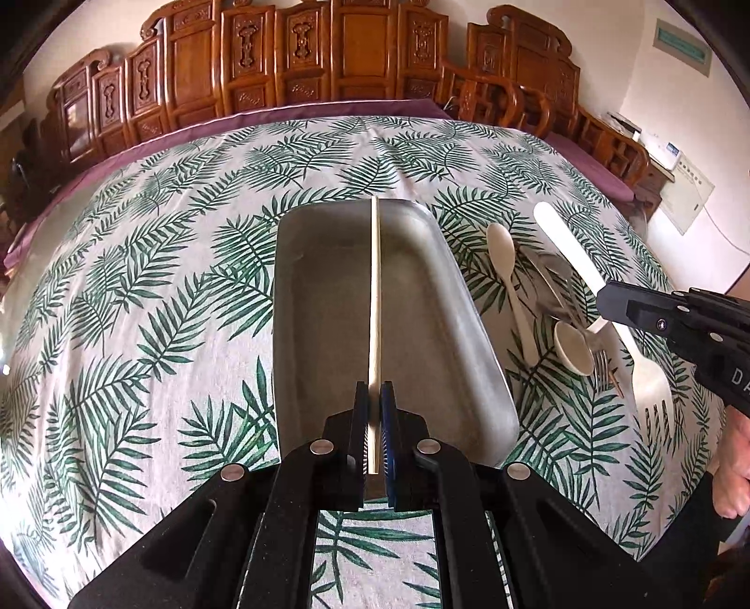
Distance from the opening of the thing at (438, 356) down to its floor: 51 mm
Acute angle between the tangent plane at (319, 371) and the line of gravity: 89°
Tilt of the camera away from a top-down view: 36°
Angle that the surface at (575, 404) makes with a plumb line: 90°
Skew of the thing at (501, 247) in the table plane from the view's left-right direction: 89°
